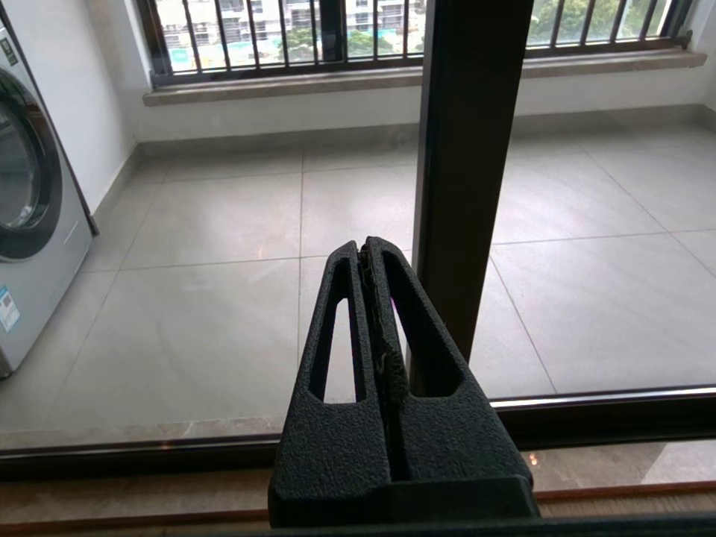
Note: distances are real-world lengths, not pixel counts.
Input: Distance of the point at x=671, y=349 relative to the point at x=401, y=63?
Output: 1.59 m
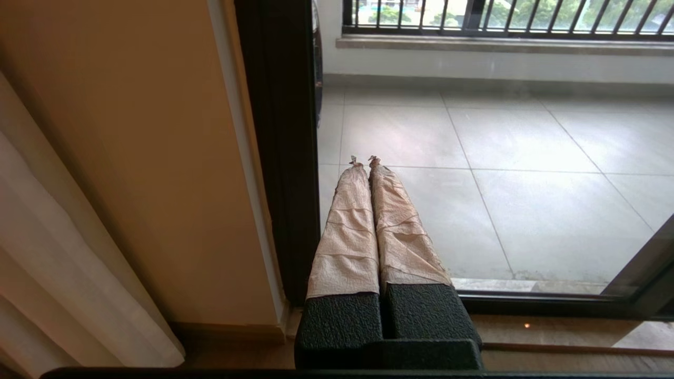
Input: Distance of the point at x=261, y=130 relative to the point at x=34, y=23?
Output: 0.27 m
